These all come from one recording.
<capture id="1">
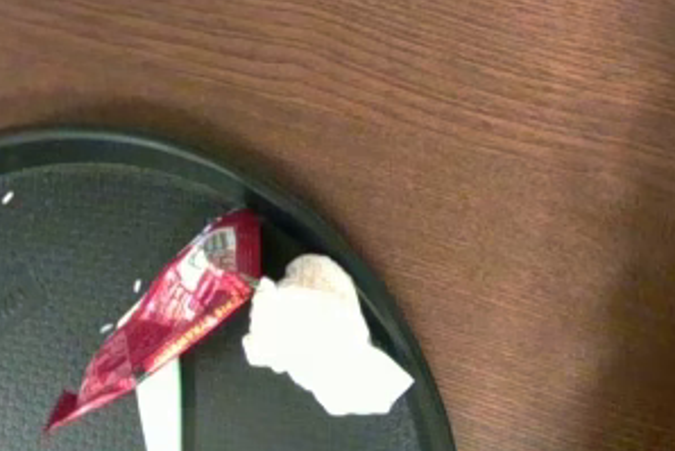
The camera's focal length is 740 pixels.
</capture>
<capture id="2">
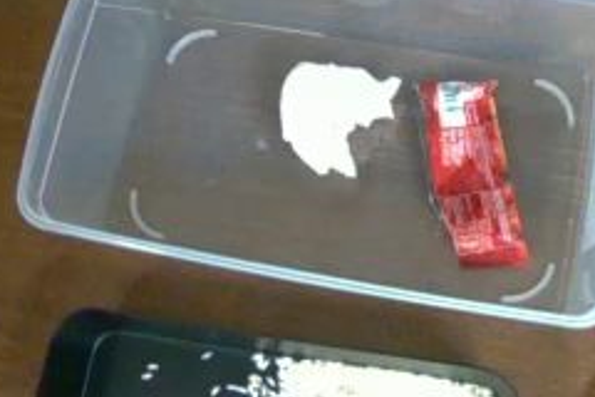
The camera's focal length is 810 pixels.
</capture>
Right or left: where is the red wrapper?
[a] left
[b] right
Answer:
b
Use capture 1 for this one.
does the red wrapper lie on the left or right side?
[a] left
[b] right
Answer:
a
